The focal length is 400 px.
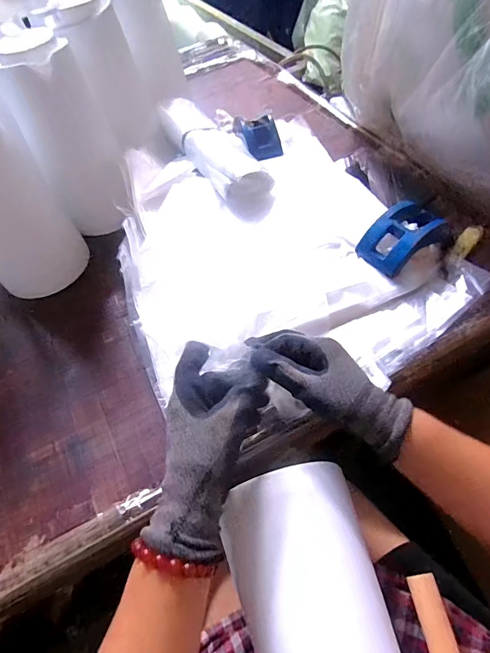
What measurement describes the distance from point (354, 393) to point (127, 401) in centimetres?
25.7

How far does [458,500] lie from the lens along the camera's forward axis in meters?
0.329

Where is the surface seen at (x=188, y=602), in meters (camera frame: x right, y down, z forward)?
(-0.039, 0.189, 0.272)

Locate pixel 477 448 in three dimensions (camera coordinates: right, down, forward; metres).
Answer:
(0.192, 0.101, 0.328)

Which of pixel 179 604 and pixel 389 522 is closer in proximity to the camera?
pixel 179 604

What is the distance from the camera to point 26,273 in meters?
0.537

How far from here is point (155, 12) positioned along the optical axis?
676 mm

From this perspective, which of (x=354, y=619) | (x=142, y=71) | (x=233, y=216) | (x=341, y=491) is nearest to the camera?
(x=354, y=619)

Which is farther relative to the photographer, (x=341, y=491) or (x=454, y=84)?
(x=454, y=84)

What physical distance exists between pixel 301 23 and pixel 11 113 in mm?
2102

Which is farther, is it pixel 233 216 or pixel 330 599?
pixel 233 216

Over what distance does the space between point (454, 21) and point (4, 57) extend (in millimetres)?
523

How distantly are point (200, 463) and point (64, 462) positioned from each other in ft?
0.660

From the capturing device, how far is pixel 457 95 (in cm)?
44.9

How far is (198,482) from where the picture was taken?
294mm

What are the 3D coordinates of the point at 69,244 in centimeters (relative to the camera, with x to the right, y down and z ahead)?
(-24.5, -11.5, 55.4)

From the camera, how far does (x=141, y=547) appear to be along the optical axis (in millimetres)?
280

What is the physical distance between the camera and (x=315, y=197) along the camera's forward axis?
591mm

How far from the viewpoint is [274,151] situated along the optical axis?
0.662 meters

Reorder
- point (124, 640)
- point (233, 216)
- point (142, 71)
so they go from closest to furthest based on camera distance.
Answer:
point (124, 640), point (233, 216), point (142, 71)

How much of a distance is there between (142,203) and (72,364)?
24.0 cm

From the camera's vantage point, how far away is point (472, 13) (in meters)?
0.426

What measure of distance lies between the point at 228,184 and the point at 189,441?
1.231ft
